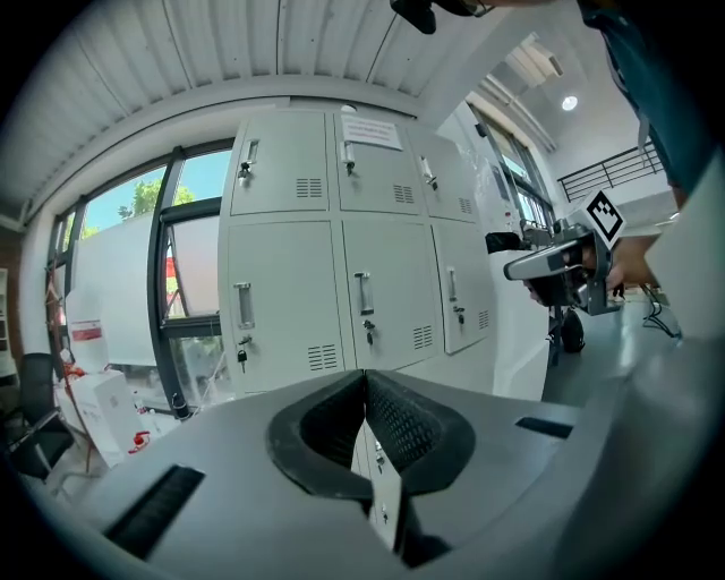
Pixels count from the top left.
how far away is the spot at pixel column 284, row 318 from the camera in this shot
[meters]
Maybe 0.396 meters.
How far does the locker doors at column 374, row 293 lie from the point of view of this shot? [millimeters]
461 millimeters.
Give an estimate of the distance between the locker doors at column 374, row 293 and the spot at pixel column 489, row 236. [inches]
Somewhere around 24.3 inches.
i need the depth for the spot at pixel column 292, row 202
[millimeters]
413 millimeters.
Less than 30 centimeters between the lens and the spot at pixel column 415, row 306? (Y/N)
N
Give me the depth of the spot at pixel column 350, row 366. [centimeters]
I'd say 43.4 centimeters.
